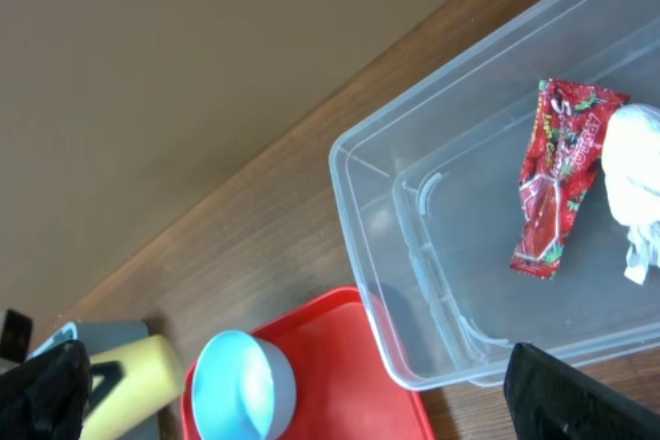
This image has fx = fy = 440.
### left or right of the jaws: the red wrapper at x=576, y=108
right

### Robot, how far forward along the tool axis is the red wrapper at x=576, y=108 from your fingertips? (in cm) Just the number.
21.8

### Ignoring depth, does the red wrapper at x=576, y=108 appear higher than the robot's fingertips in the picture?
yes

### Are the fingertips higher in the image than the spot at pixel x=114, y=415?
yes

